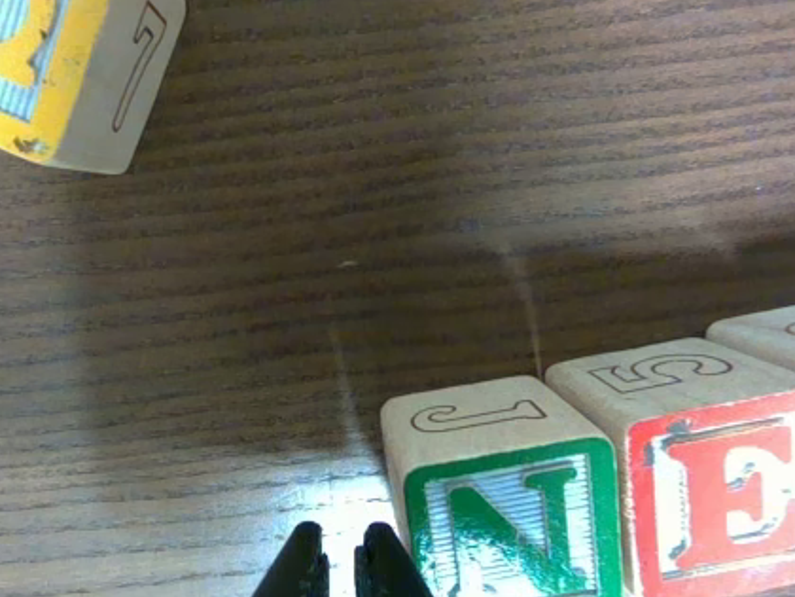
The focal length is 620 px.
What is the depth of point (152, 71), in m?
0.09
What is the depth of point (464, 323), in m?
0.11
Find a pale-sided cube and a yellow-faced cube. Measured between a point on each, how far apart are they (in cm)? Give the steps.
Pale-sided cube: at (498, 455), depth ≈ 7.9 cm
Yellow-faced cube: at (33, 72), depth ≈ 6.9 cm
Gap in the image plane ≈ 7.2 cm
Depth gap = 7.9 − 6.9 = 1.0 cm
Total distance = √(gap in the image plane² + depth gap²) = √(7.2² + 1.0²) = 7.3 cm
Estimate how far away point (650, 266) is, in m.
0.11
